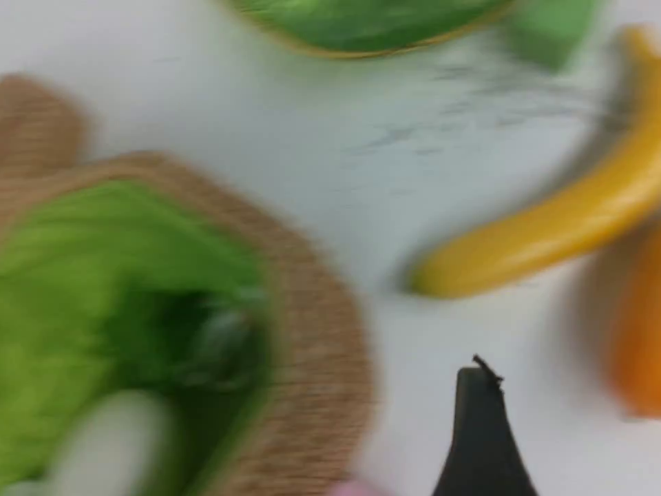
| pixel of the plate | 359,27 |
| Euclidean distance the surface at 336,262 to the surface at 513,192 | 11 centimeters |
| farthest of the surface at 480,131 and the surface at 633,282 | the surface at 480,131 |
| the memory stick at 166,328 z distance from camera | not found |
